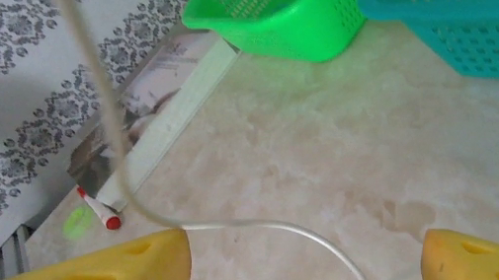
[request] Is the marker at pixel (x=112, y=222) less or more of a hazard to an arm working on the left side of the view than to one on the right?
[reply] more
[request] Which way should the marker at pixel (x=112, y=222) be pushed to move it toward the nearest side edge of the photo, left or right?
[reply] left
